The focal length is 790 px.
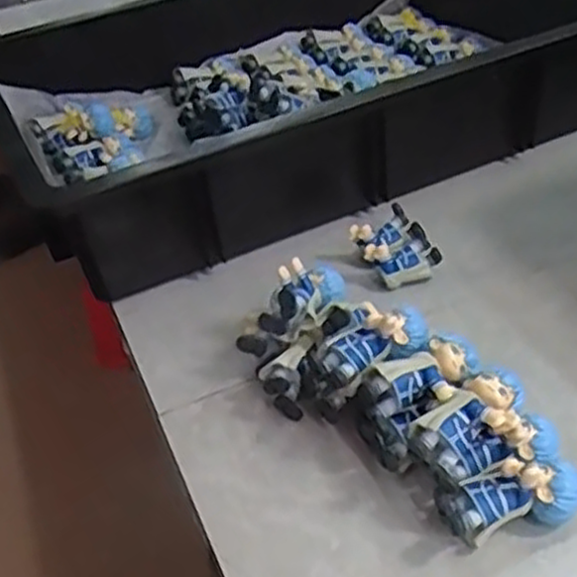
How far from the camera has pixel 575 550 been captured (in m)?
0.33

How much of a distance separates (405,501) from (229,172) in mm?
232

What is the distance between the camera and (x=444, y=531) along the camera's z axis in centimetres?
35.2

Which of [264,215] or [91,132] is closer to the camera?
[264,215]

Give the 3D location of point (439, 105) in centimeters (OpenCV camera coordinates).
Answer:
(10.3, -12.4, 54.1)

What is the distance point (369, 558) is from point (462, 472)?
57 mm

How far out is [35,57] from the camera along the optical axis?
700 mm

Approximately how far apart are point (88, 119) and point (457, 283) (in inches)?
13.43

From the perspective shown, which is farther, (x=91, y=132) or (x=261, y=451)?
(x=91, y=132)

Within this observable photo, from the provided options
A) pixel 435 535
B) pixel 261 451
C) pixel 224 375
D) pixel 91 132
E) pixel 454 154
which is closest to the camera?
pixel 435 535

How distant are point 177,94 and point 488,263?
371 mm

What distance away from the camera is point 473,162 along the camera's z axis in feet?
1.98

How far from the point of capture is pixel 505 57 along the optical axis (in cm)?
54.5

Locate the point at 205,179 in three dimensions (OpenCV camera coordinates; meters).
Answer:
(-0.051, -0.066, 0.487)

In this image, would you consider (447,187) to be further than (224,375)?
Yes

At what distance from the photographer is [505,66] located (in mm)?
549

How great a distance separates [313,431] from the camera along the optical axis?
1.340ft

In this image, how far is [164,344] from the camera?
18.82 inches

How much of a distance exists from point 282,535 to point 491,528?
0.312 feet

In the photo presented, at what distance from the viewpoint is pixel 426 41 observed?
75.5cm

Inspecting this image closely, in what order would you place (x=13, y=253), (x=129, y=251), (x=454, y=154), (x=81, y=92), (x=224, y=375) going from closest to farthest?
(x=224, y=375) → (x=129, y=251) → (x=454, y=154) → (x=81, y=92) → (x=13, y=253)

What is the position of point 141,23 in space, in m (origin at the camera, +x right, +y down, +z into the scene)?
(-0.138, -0.248, 0.754)

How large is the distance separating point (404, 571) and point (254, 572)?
67 mm
